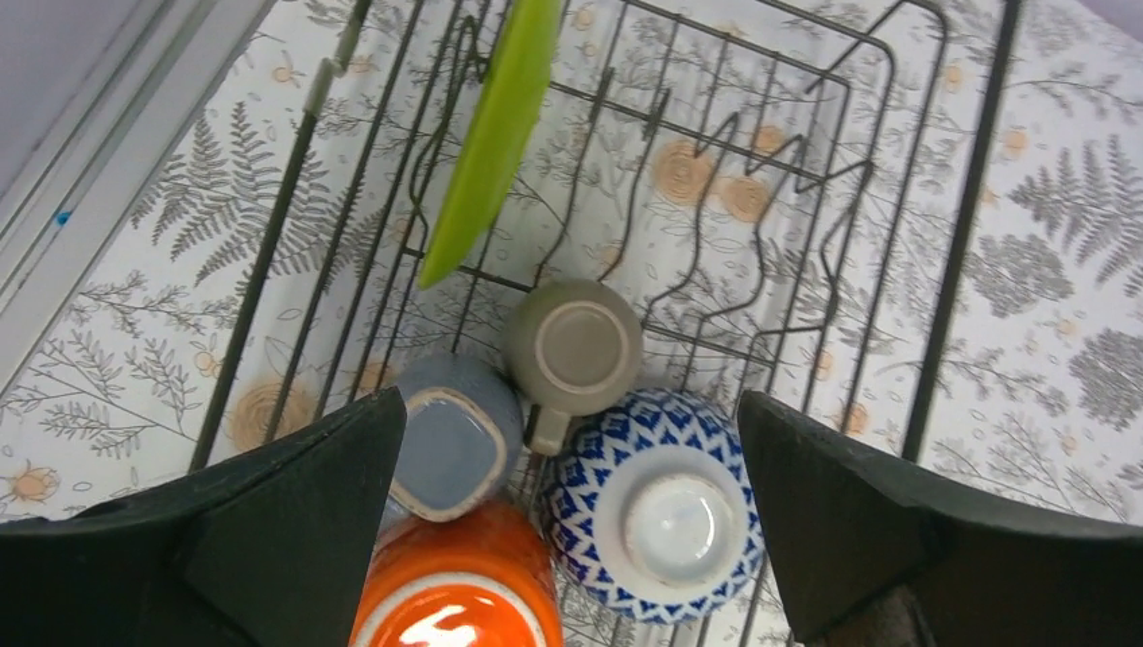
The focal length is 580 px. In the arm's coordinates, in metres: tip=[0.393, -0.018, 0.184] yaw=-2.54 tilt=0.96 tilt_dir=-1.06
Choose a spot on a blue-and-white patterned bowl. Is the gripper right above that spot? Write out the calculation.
Blue-and-white patterned bowl: pixel (658, 507)
Spot straight below the gripper: (537, 393)
Gap right in the picture ≈ 0.051 m
Gap up in the picture ≈ -0.049 m
Picture right, in the arm's axes = (cos(yaw), sin(yaw)) = (cos(-2.54), sin(-2.54)) = (-0.824, -0.566)
Picture up, in the arm's axes = (-sin(yaw), cos(yaw)) = (0.566, -0.824)
Move = gap right × picture right + gap up × picture up = 0.051 × (-0.824, -0.566) + (-0.049) × (0.566, -0.824) = (-0.070, 0.012) m
New position = tip + move = (0.393, -0.018) + (-0.070, 0.012) = (0.323, -0.006) m
Distance to move = √((-0.070)² + 0.012²) = 0.071 m
Lined up (within 0.02 m)? 0.071 ≥ 0.02, so no
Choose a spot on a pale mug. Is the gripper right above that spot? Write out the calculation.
Pale mug: pixel (574, 347)
Spot straight below the gripper: (537, 393)
Gap right in the picture ≈ 0.016 m
Gap up in the picture ≈ 0.019 m
Picture right, in the arm's axes = (cos(yaw), sin(yaw)) = (cos(-2.54), sin(-2.54)) = (-0.824, -0.566)
Picture up, in the arm's axes = (-sin(yaw), cos(yaw)) = (0.566, -0.824)
Move = gap right × picture right + gap up × picture up = 0.016 × (-0.824, -0.566) + 0.019 × (0.566, -0.824) = (-0.002, -0.025) m
New position = tip + move = (0.393, -0.018) + (-0.002, -0.025) = (0.391, -0.043) m
Distance to move = √((-0.002)² + (-0.025)²) = 0.025 m
Lined up (within 0.02 m)? 0.025 ≥ 0.02, so no
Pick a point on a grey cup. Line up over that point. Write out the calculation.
Grey cup: pixel (452, 438)
Spot straight below the gripper: (537, 393)
Gap right in the picture ≈ -0.032 m
Gap up in the picture ≈ -0.015 m
Picture right, in the arm's axes = (cos(yaw), sin(yaw)) = (cos(-2.54), sin(-2.54)) = (-0.824, -0.566)
Picture up, in the arm's axes = (-sin(yaw), cos(yaw)) = (0.566, -0.824)
Move = gap right × picture right + gap up × picture up = -0.032 × (-0.824, -0.566) + (-0.015) × (0.566, -0.824) = (0.018, 0.030) m
New position = tip + move = (0.393, -0.018) + (0.018, 0.030) = (0.411, 0.012) m
Distance to move = √(0.018² + 0.030²) = 0.035 m
Lined up to begin with (within 0.02 m)? 0.035 ≥ 0.02, so no
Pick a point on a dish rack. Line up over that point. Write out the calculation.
Dish rack: pixel (964, 228)
Spot straight below the gripper: (537, 393)
Gap right in the picture ≈ 0.270 m
Gap up in the picture ≈ 0.100 m
Picture right, in the arm's axes = (cos(yaw), sin(yaw)) = (cos(-2.54), sin(-2.54)) = (-0.824, -0.566)
Picture up, in the arm's axes = (-sin(yaw), cos(yaw)) = (0.566, -0.824)
Move = gap right × picture right + gap up × picture up = 0.270 × (-0.824, -0.566) + 0.100 × (0.566, -0.824) = (-0.166, -0.235) m
New position = tip + move = (0.393, -0.018) + (-0.166, -0.235) = (0.227, -0.253) m
Distance to move = √((-0.166)² + (-0.235)²) = 0.288 m
Lined up to begin with (within 0.02 m)? 0.288 ≥ 0.02, so no
